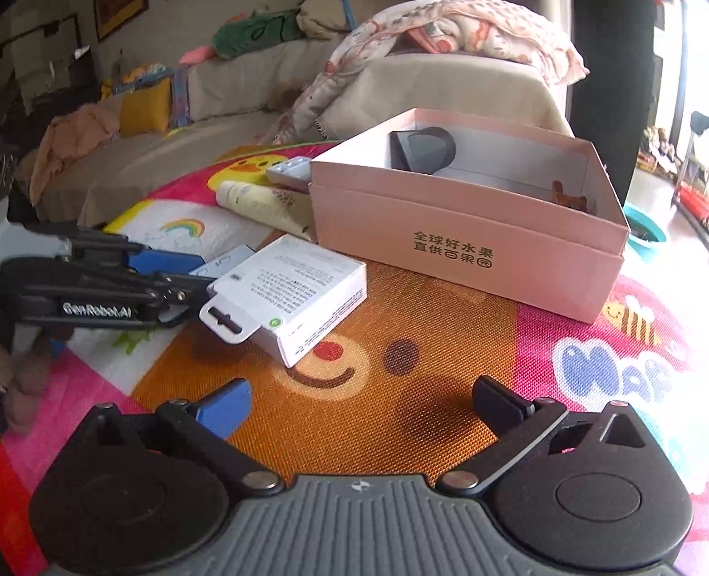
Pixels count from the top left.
**distance camera the open pink box seen at [470, 239]
Roughly is fine.**
Around 18 centimeters.

**The spot at [184, 86] is how far from the spot at [609, 423]? Roughly is fine.**
Around 172 centimeters.

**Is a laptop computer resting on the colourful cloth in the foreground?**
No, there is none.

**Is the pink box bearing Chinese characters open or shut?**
The pink box is open at the top.

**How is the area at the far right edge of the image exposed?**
Very bright and overexposed.

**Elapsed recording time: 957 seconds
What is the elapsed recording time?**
The elapsed recording time is 957 seconds.

**If you measured straight from the small brown toy seen at [569, 199] to the white carton seen at [292, 294] with a ruler, what would you get? Roughly is fine.**
Around 22 centimeters.

**how far away is the spot at [244, 142] from the camera in this shot
Roughly is fine.**
Around 78 centimeters.

